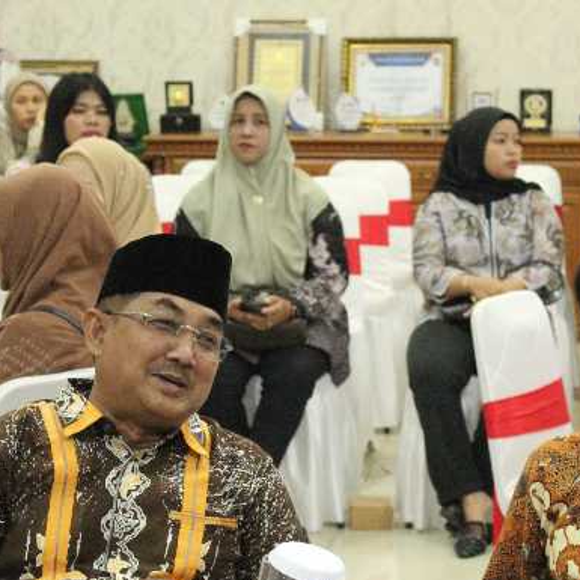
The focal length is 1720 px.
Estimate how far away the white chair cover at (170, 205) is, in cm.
691.6
